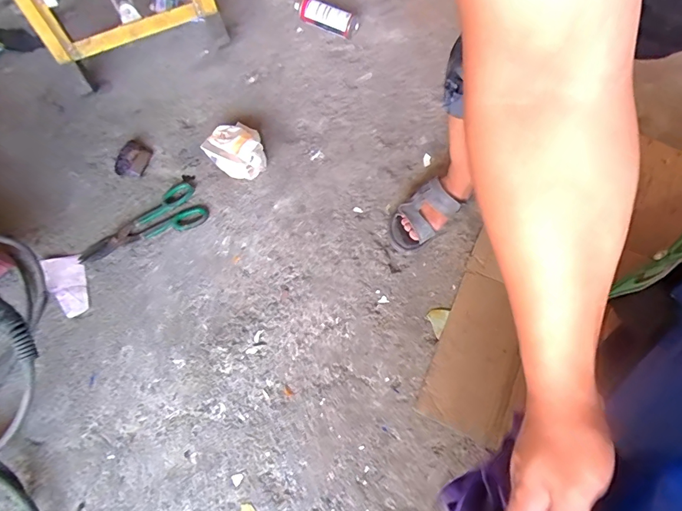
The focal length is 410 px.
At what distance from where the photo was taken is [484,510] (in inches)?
14.08

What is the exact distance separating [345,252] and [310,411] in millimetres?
345

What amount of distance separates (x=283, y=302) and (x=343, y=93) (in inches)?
23.60

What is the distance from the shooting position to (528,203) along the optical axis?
255 millimetres

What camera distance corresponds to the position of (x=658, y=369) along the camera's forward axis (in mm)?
369

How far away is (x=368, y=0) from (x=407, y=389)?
3.715 ft

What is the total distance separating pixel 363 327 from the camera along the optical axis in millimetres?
858

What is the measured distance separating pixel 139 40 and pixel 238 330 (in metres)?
0.748

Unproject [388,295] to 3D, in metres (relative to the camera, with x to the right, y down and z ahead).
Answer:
(0.104, 0.087, 0.885)

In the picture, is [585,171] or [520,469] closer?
[585,171]

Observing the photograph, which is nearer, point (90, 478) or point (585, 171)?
point (585, 171)

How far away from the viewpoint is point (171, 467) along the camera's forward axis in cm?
76.6

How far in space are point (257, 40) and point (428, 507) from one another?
3.963 feet

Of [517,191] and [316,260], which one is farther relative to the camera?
[316,260]

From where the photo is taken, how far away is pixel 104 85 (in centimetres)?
105.7

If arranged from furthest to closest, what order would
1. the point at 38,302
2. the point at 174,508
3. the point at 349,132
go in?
the point at 349,132 > the point at 38,302 > the point at 174,508

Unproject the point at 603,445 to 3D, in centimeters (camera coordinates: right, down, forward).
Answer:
(17.4, 12.6, 26.8)

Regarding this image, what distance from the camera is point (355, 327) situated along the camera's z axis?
0.859m

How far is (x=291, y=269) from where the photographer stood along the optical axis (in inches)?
35.71

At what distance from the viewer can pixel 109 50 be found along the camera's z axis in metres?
0.985

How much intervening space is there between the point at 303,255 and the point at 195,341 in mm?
293

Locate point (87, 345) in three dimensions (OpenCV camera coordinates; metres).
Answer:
(-0.533, 0.189, 0.856)

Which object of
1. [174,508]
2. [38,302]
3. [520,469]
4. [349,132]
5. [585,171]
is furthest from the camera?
[349,132]
